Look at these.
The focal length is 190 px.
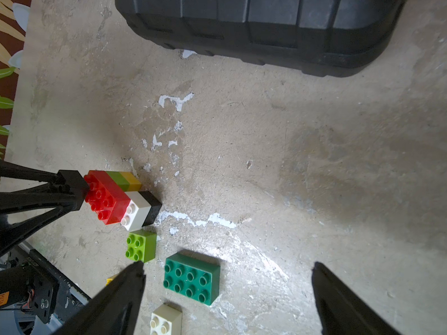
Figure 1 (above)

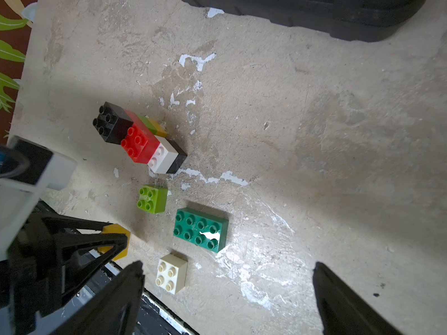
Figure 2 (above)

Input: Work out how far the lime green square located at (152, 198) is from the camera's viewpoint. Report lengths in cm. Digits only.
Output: 25.3
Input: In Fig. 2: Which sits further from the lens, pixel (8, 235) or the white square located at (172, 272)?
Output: white square located at (172, 272)
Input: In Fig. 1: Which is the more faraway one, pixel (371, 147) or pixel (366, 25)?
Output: pixel (371, 147)
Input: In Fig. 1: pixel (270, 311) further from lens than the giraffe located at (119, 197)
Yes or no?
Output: No.
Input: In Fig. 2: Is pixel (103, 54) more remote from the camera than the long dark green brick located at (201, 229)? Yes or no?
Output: Yes.
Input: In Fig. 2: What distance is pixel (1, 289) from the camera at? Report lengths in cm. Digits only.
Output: 15.6
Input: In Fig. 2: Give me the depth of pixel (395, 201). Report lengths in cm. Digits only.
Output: 16.3
